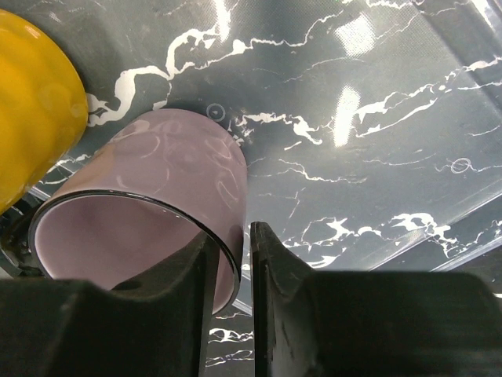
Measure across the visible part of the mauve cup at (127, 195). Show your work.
Physical size ~ 7.7 cm
Endpoints: (65, 182), (244, 221)
Size in pixels = sqrt((244 - 65)**2 + (221 - 182)**2) = 183 px
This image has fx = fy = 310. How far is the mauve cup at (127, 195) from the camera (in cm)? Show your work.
Depth = focal length * physical size / size in pixels = 310 * 7.7 / 183 = 13.0 cm
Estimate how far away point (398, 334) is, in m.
0.031
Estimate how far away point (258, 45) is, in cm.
15.6
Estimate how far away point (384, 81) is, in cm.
16.0
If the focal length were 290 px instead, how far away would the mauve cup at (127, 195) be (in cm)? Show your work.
Depth = focal length * physical size / size in pixels = 290 * 7.7 / 183 = 12.2 cm
